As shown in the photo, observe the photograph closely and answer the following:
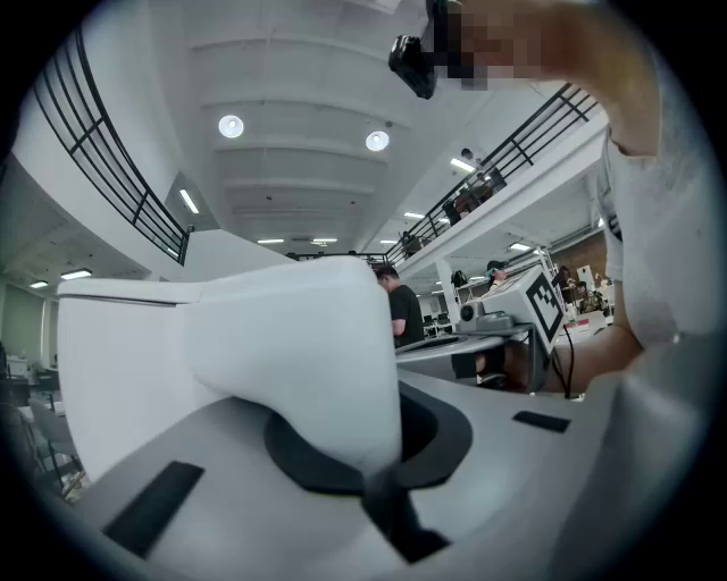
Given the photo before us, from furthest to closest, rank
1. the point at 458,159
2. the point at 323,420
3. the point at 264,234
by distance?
1. the point at 264,234
2. the point at 458,159
3. the point at 323,420

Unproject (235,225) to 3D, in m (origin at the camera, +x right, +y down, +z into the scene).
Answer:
(-4.032, -2.049, 4.533)

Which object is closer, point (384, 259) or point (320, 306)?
point (320, 306)

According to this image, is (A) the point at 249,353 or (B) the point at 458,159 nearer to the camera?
(A) the point at 249,353

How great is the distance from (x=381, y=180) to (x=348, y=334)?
5193 millimetres

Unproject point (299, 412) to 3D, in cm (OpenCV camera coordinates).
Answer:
(-2.7, 5.3, 6.1)

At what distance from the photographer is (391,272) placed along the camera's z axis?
116.6 cm

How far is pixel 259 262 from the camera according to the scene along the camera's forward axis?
8.751ft

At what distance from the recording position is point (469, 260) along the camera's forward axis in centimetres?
347.4

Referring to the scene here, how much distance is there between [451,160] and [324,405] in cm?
514.7

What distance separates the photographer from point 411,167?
3723 mm

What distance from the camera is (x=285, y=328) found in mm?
62

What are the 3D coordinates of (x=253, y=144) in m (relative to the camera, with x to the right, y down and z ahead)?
(-2.413, -3.228, 2.732)

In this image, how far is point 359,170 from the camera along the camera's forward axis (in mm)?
3904

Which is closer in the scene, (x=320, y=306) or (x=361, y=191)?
(x=320, y=306)

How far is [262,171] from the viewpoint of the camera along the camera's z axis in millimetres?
3399

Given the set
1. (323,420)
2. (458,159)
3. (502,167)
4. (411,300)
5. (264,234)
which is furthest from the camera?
(264,234)

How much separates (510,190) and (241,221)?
22.222 ft

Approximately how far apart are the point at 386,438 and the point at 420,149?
4.896 metres

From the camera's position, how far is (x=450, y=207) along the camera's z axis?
3.179 metres

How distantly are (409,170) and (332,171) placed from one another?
1983mm

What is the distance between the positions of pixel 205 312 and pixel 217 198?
17.166 ft

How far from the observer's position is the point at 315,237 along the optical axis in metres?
5.953
